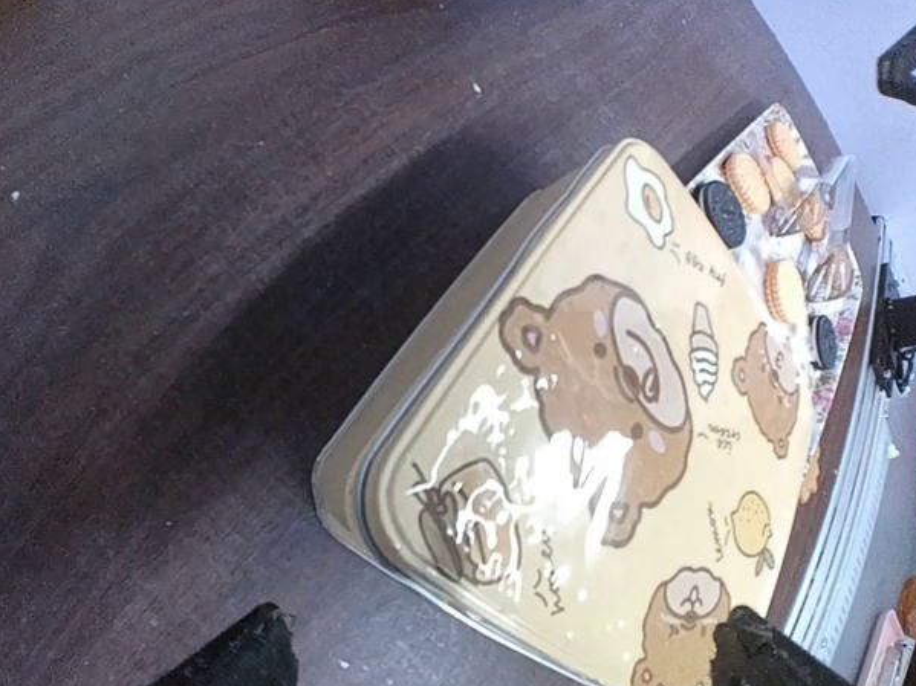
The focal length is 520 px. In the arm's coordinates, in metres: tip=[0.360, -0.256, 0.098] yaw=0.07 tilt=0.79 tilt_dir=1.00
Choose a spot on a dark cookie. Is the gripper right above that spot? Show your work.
Dark cookie: pixel (719, 203)
Going straight down, the gripper lands at: (450, 612)
Error right in the picture ~ 0.203 m
Error up in the picture ~ 0.195 m
Picture right, in the arm's axes = (cos(yaw), sin(yaw)) = (cos(0.07), sin(0.07)) = (0.998, 0.070)
Picture up, in the arm's axes = (-sin(yaw), cos(yaw)) = (-0.070, 0.998)
Move = error right * picture right + error up * picture up = 0.203 * (0.998, 0.070) + 0.195 * (-0.070, 0.998) = (0.189, 0.209) m
Goal = tip + move = (0.360, -0.256) + (0.189, 0.209) = (0.549, -0.047) m
Length of the move = sqrt(0.189**2 + 0.209**2) = 0.282 m
Lined up (within 0.02 m)? 0.282 >= 0.02, so no
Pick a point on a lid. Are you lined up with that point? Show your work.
Lid: pixel (586, 478)
Going straight down, the gripper lands at: (450, 612)
Error right in the picture ~ 0.044 m
Error up in the picture ~ 0.032 m
Picture right, in the arm's axes = (cos(yaw), sin(yaw)) = (cos(0.07), sin(0.07)) = (0.998, 0.070)
Picture up, in the arm's axes = (-sin(yaw), cos(yaw)) = (-0.070, 0.998)
Move = error right * picture right + error up * picture up = 0.044 * (0.998, 0.070) + 0.032 * (-0.070, 0.998) = (0.042, 0.035) m
Goal = tip + move = (0.360, -0.256) + (0.042, 0.035) = (0.402, -0.221) m
Length of the move = sqrt(0.042**2 + 0.035**2) = 0.055 m
Lined up (within 0.02 m)? 0.055 >= 0.02, so no
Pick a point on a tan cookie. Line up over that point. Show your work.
Tan cookie: pixel (742, 173)
Going straight down, the gripper lands at: (450, 612)
Error right in the picture ~ 0.243 m
Error up in the picture ~ 0.237 m
Picture right, in the arm's axes = (cos(yaw), sin(yaw)) = (cos(0.07), sin(0.07)) = (0.998, 0.070)
Picture up, in the arm's axes = (-sin(yaw), cos(yaw)) = (-0.070, 0.998)
Move = error right * picture right + error up * picture up = 0.243 * (0.998, 0.070) + 0.237 * (-0.070, 0.998) = (0.226, 0.254) m
Goal = tip + move = (0.360, -0.256) + (0.226, 0.254) = (0.586, -0.002) m
Length of the move = sqrt(0.226**2 + 0.254**2) = 0.340 m
Already lined up (within 0.02 m)? 0.340 >= 0.02, so no
